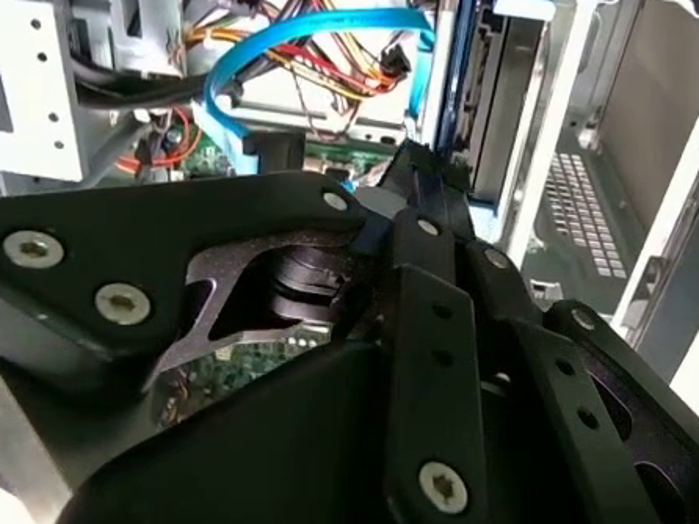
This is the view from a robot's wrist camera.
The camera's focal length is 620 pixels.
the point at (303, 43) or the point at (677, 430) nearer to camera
point at (677, 430)

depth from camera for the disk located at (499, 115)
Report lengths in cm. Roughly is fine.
19

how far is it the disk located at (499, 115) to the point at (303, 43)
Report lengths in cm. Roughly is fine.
12

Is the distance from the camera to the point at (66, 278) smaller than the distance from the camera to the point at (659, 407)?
Yes.

